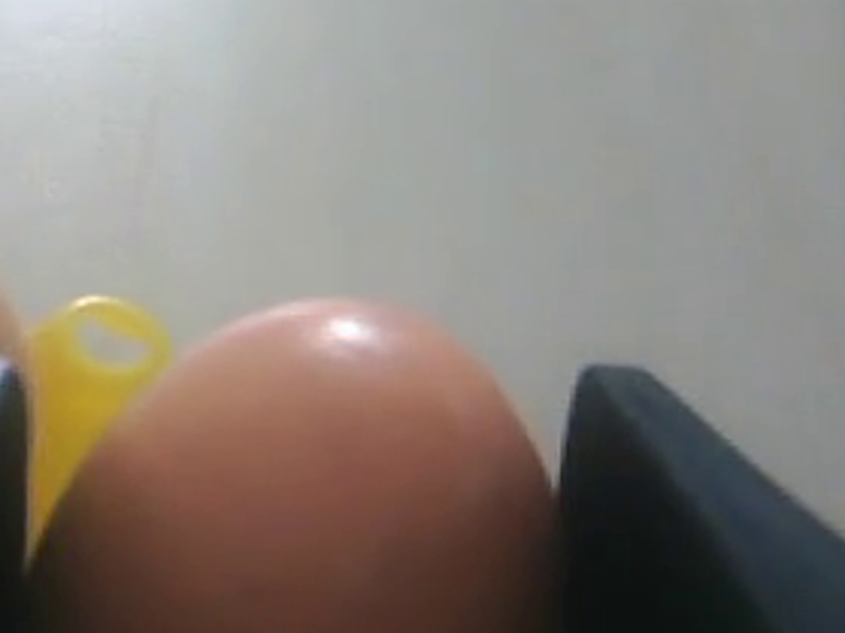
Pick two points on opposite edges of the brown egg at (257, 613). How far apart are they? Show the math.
Actual size ≈ 3.8 cm
Opposite edges: (28, 613), (555, 613)
Apparent size = 555 - 28 = 527 px
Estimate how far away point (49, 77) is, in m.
0.311
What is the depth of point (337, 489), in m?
0.103
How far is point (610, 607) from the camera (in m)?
0.105
